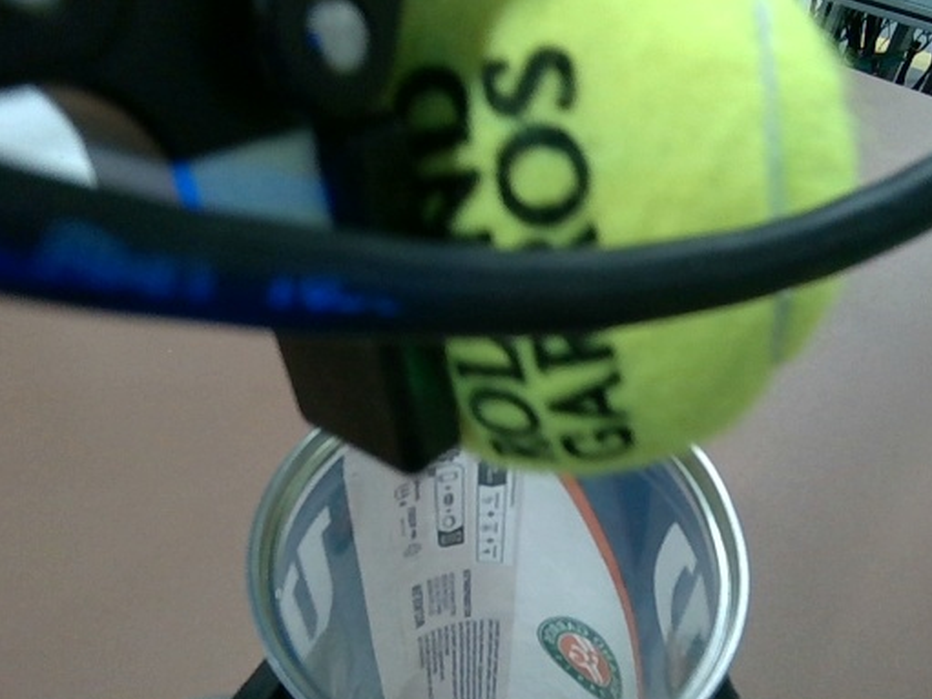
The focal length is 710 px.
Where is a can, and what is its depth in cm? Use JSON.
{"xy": [500, 643], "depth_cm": 18.2}
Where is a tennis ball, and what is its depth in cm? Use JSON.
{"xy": [586, 104], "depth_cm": 6.5}
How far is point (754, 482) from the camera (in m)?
0.395
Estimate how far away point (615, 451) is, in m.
0.081
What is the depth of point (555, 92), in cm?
6.6
